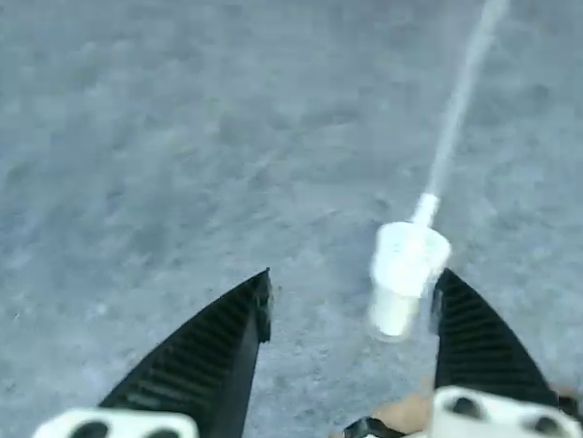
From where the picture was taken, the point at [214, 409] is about 3.2 in away.
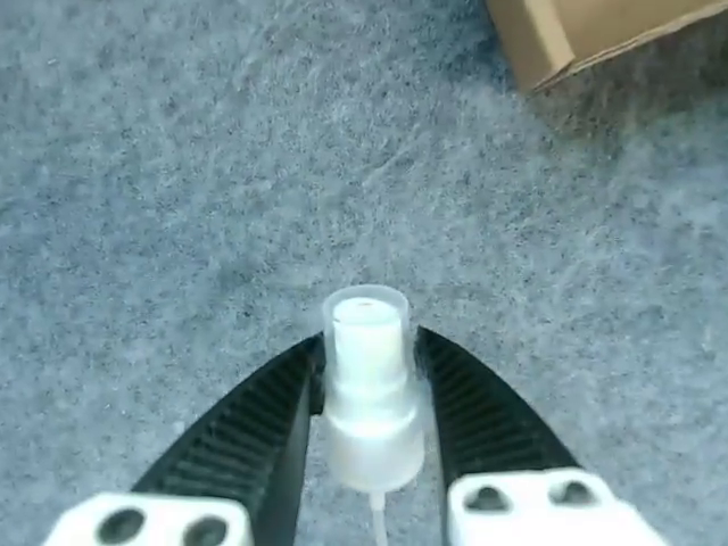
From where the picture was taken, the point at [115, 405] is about 7.8 in away.
